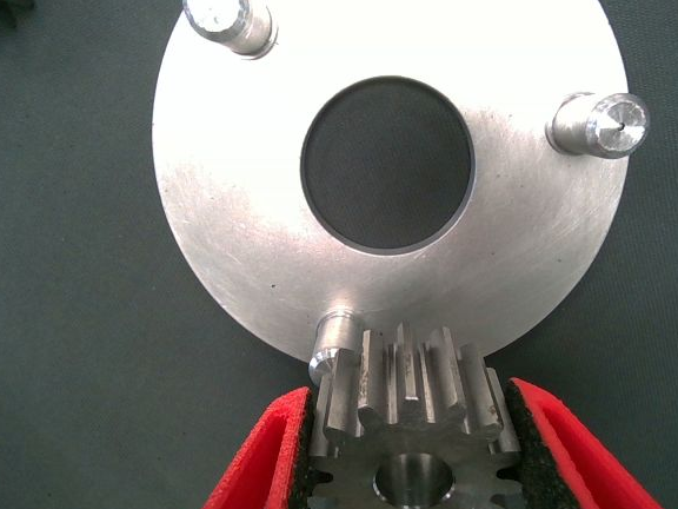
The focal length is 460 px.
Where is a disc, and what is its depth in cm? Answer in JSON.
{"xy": [247, 236], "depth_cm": 13.7}
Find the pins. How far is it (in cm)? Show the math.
Pixel: (599, 124)
Edges: (597, 94), (597, 156)
Span in the image = 156 - 94 = 62 px
Actual span ~ 1.4 cm
Distance = focal length * actual span / span in the image = 460 * 1.4 / 62 = 10.4 cm
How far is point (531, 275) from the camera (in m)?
0.139
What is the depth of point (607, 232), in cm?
13.3
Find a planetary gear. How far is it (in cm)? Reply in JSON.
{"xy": [411, 454], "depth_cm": 8.7}
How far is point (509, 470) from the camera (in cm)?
8.7
